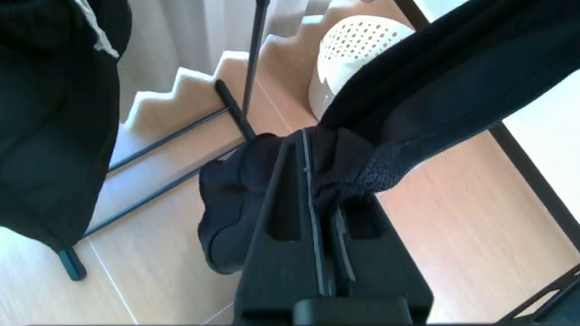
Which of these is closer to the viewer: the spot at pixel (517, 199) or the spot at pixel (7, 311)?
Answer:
The spot at pixel (7, 311) is closer to the camera.
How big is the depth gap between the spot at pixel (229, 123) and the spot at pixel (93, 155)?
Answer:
Close to 863 millimetres.
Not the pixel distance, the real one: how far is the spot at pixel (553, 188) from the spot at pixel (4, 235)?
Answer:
I'd say 2182 millimetres.
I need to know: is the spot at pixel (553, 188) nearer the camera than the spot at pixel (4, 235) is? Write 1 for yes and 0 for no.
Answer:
0
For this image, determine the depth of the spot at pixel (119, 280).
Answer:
About 1151 millimetres from the camera.
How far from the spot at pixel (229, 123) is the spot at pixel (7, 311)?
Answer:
Close to 974 millimetres.
